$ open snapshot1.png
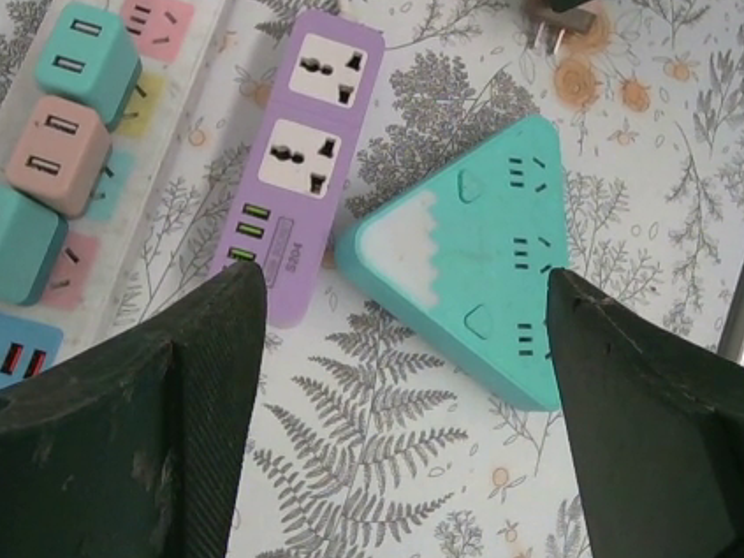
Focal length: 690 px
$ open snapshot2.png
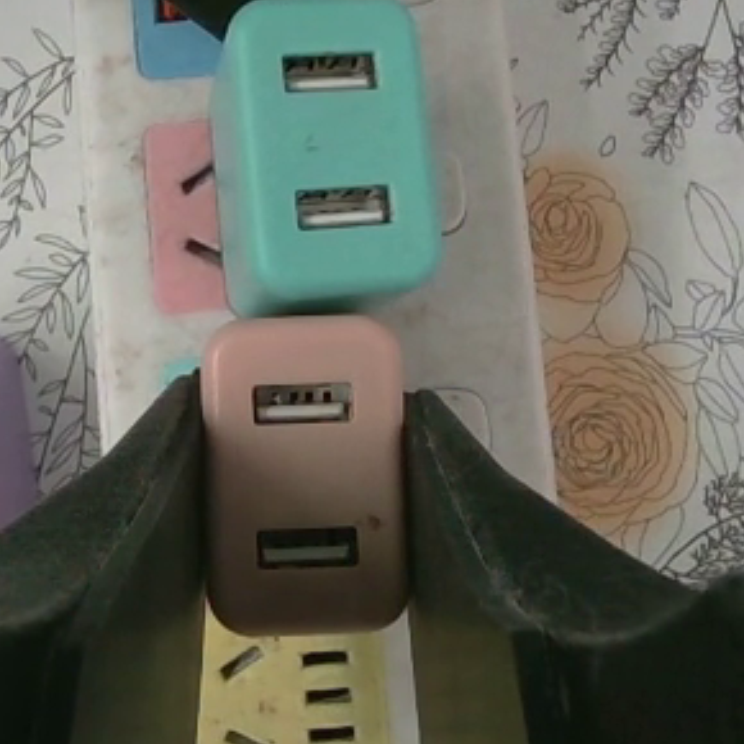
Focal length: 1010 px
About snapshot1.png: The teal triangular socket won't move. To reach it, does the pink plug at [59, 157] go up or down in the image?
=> down
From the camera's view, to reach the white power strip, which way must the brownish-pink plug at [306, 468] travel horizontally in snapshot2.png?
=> right
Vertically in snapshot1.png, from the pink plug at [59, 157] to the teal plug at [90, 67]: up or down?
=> up
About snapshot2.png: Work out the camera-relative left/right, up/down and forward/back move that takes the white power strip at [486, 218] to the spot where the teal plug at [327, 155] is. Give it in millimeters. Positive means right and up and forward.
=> -28, 5, -48
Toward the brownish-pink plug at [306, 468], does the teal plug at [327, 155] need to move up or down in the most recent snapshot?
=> down
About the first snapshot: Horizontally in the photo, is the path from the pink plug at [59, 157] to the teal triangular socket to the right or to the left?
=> right
